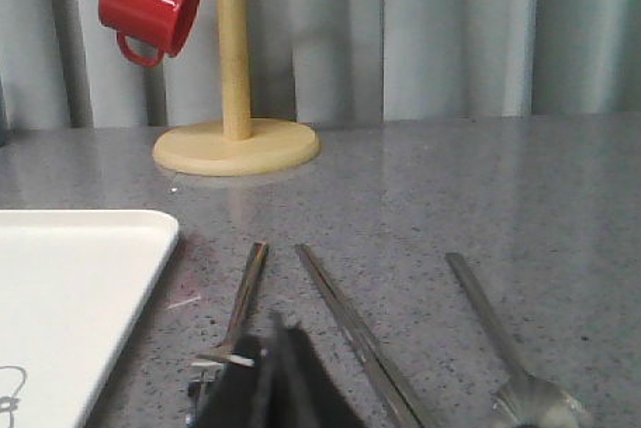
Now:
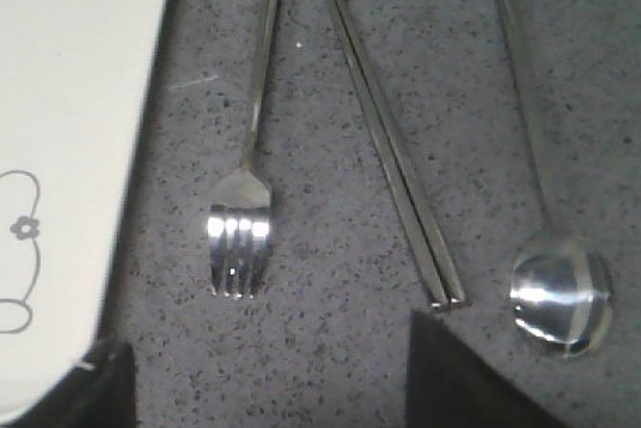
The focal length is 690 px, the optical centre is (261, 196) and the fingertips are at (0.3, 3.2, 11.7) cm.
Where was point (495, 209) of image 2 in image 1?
[469, 385]
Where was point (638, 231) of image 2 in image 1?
[614, 398]
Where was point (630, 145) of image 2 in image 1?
[588, 341]
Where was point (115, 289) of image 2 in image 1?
out of view
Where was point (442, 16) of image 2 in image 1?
[402, 270]
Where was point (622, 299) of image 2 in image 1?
out of view
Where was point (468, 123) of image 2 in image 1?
[435, 330]
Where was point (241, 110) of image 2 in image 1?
[226, 325]
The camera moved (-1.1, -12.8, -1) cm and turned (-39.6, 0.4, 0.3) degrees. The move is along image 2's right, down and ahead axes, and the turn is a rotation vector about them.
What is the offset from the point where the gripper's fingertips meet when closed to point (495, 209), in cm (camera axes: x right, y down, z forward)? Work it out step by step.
Same point in image 1: (469, 385)
Lens distortion: small
Without the rotation = (469, 385) rotated by (39.6, -0.4, -0.3) degrees = (475, -116)
Shift in y = -116 − 209 = -325 px
Pixels from centre = -116 − 196 = -312 px
Depth = (focal length × move down − pixels from centre × move ahead) ÷ shift = (690 × (-12.8) − (-312) × (-1)) ÷ (-325) = (-8832 − 312) ÷ (-325) = -9144 ÷ (-325) = 28.1 cm
Right of the camera = (x − centre x) × depth ÷ focal length = (495 − 261) × 28.1 ÷ 690 = 9.5 cm
Down from the camera = (y − centre y) × depth ÷ focal length = (209 − 196) × 28.1 ÷ 690 = 0.5 cm
Offset = (right, down, depth) − fingertips = (9.5, 0.5, 28.1) − (0.3, 3.2, 11.7) = (9.2, -2.7, 16.4) cm
Is that point where the fingertips would close? no
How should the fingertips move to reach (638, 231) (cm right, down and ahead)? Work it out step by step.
Same point in image 1: (614, 398)
Lens distortion: small
Without the rotation = (614, 398) rotated by (39.6, -0.4, -0.3) degrees = (624, -103)
Shift in y = -103 − 231 = -334 px
Pixels from centre = -103 − 196 = -299 px
Depth = (focal length × move down − pixels from centre × move ahead) ÷ shift = (690 × (-12.8) − (-299) × (-1)) ÷ (-334) = (-8832 − 299) ÷ (-334) = -9131 ÷ (-334) = 27.3 cm
Right of the camera = (x − centre x) × depth ÷ focal length = (638 − 261) × 27.3 ÷ 690 = 14.9 cm
Down from the camera = (y − centre y) × depth ÷ focal length = (231 − 196) × 27.3 ÷ 690 = 1.4 cm
Offset = (right, down, depth) − fingertips = (14.9, 1.4, 27.3) − (0.3, 3.2, 11.7) = (14.6, -1.8, 15.6) cm
Is that point where the fingertips would close? no
